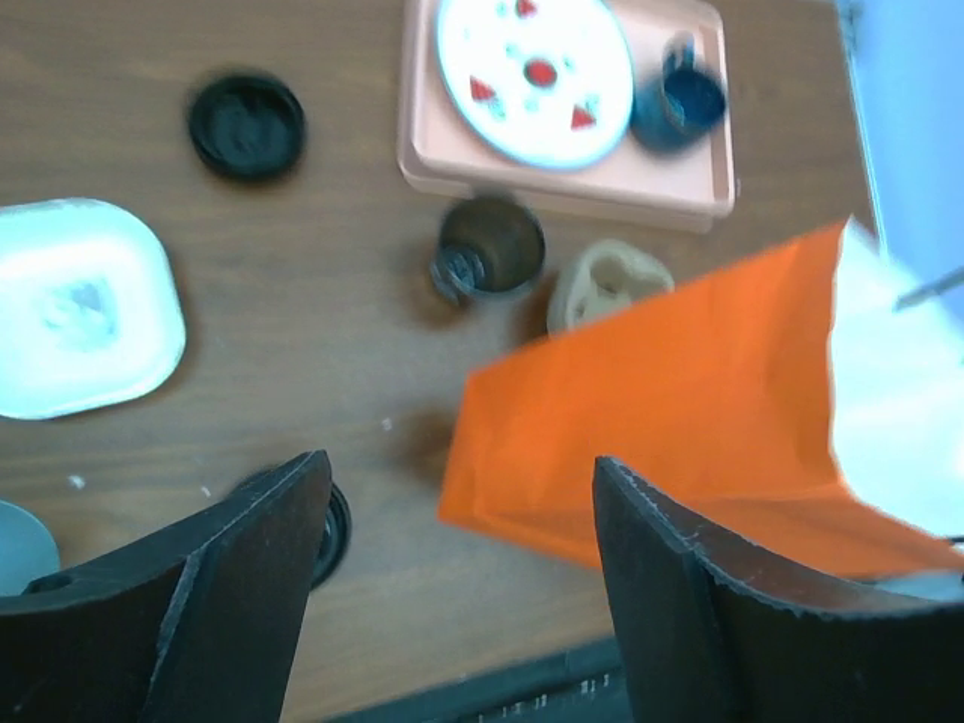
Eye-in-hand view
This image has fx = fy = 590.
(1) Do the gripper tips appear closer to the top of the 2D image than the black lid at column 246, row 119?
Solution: No.
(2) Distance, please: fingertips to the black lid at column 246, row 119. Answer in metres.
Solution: It measures 0.444 m.
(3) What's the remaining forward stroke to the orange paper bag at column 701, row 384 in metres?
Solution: Roughly 0.076 m ahead of the tips.
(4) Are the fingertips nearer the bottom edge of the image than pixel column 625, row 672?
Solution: No.
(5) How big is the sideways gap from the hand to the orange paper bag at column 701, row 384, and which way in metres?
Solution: 0.096 m to the right, approximately.
